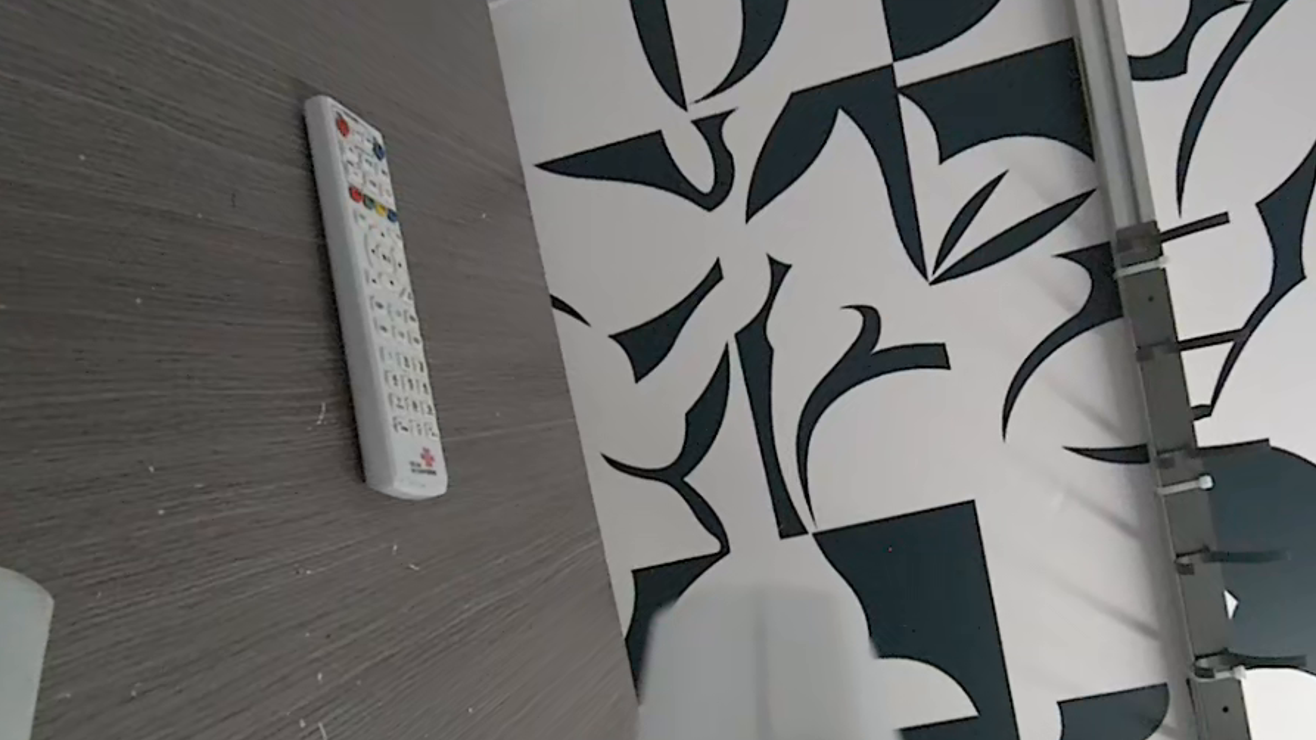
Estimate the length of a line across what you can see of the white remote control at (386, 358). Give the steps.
True size ≈ 18.5 cm
Edges: (344, 107), (410, 499)
Apparent size = sqrt((410 - 344)^2 + (499 - 107)^2) = 398 px
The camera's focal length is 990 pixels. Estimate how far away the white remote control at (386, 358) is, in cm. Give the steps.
Depth = focal length * true size / apparent size = 990 * 18.5 / 398 = 46.0 cm
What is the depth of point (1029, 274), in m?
0.773
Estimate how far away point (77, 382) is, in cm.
32.2
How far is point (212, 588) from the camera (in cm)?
36.5
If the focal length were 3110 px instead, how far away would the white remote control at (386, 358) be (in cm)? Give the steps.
Depth = focal length * true size / apparent size = 3110 * 18.5 / 398 = 144.6 cm
